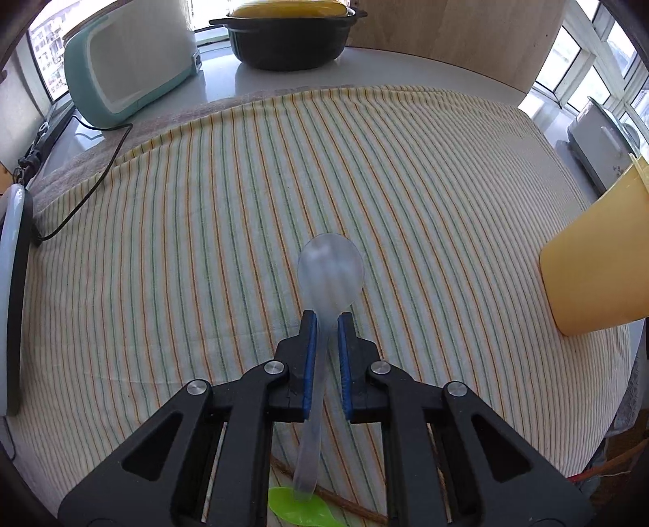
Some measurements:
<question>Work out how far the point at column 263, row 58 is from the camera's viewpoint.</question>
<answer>215 millimeters</answer>
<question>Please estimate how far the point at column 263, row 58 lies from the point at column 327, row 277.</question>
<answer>262 millimeters</answer>
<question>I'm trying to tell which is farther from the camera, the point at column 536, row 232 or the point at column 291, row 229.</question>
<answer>The point at column 536, row 232</answer>
